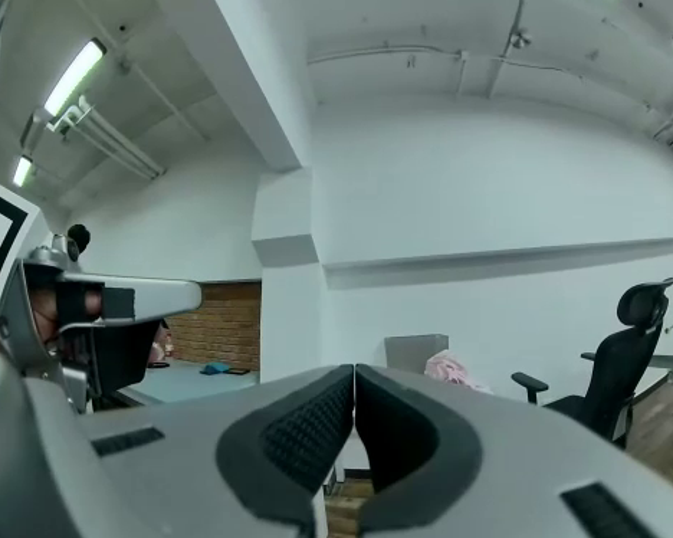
Looking at this photo, what's the depth of pixel (429, 350)?
A: 0.75 m B: 1.57 m C: 1.09 m
C: 1.09 m
Compute the depth of pixel (493, 98) in camera coordinates.
A: 0.41 m B: 1.43 m C: 0.76 m
B: 1.43 m
the depth at pixel (358, 157)?
A: 1.53 m B: 2.35 m C: 3.63 m D: 0.99 m
A: 1.53 m
what depth is pixel (340, 88) at
A: 0.43 m B: 0.84 m C: 3.23 m D: 1.65 m
D: 1.65 m
In this picture, how far from the camera is pixel (504, 107)?
A: 3.04 m B: 0.63 m C: 1.38 m D: 6.66 m
C: 1.38 m
depth from camera for pixel (174, 354)
A: 2.98 m B: 5.40 m C: 1.65 m D: 0.91 m
C: 1.65 m
